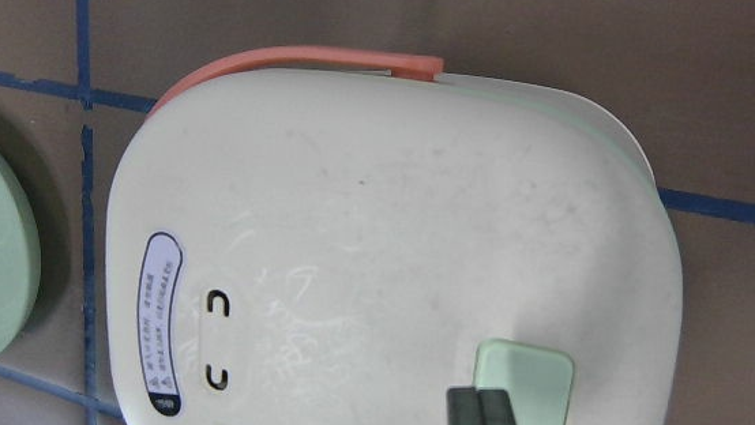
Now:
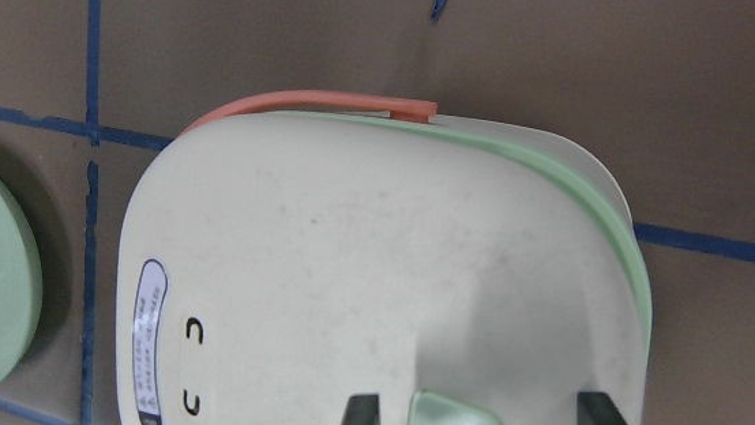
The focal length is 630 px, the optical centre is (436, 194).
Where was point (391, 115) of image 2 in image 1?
[393, 73]
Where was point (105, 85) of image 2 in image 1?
[96, 44]
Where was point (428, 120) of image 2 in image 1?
[433, 78]
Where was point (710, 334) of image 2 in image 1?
[736, 306]
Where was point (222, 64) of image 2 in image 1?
[217, 21]
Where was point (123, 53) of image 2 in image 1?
[113, 10]
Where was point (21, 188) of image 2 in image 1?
[14, 154]
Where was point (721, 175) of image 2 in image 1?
[753, 136]
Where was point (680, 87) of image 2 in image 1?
[710, 41]
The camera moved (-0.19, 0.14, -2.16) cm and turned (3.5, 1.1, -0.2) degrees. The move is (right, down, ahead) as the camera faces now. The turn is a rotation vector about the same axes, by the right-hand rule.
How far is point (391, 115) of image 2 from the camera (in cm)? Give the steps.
Same point in image 1: (393, 73)
Lens distortion: small
With the camera's turn undone = (393, 73) rotated by (-3.5, -1.1, 0.2) degrees = (382, 112)
Disparity in x = 382 - 391 = -9 px, too small to triangulate
Estimated depth ≈ 22.8 cm
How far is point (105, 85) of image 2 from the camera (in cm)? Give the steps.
Same point in image 1: (96, 44)
Lens distortion: small
With the camera's turn undone = (96, 44) rotated by (-3.5, -1.1, 0.2) degrees = (85, 82)
Disparity in x = 85 - 105 = -20 px
Pixels from centre = 85 - 436 = -351 px
Depth = (focal length × move right - pixels from centre × move ahead) / disparity = (630 × (-0.19) - (-351) × (-2.16)) / (-20) = (-119.7 - 758.16) / (-20) = -877.86 / (-20) = 43.9 cm
